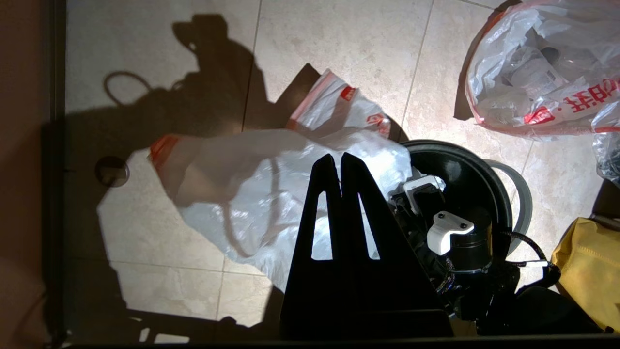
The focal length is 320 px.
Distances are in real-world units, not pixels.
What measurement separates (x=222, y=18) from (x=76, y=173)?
1.239 ft

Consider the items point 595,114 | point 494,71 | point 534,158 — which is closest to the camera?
point 595,114

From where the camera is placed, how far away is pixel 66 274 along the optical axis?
611 millimetres

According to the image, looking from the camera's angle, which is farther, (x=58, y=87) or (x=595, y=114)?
(x=58, y=87)

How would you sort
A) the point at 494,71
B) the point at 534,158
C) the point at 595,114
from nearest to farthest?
the point at 595,114 < the point at 494,71 < the point at 534,158

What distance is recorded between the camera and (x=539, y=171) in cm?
66.6

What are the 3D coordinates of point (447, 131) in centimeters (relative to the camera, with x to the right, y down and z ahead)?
(27.4, -9.6, 62.7)

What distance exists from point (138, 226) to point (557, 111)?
28.22 inches

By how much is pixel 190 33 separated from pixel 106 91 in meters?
0.175

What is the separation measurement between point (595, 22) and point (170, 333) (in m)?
0.890

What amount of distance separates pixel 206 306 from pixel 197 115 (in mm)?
389

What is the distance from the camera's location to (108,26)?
522mm

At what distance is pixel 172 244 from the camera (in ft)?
2.031

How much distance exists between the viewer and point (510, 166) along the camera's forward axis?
65.7cm

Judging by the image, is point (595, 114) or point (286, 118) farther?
point (286, 118)

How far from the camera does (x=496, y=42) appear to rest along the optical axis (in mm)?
485

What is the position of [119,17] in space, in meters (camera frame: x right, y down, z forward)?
(-0.312, -0.266, 0.521)

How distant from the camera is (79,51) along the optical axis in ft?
1.726

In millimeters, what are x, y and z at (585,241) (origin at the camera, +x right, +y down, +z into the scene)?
(576, 129, 655)

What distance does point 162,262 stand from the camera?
2.054 ft

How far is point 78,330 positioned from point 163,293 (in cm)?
18.6

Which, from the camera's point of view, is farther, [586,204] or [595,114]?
[586,204]

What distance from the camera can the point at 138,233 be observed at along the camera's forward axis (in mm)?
606
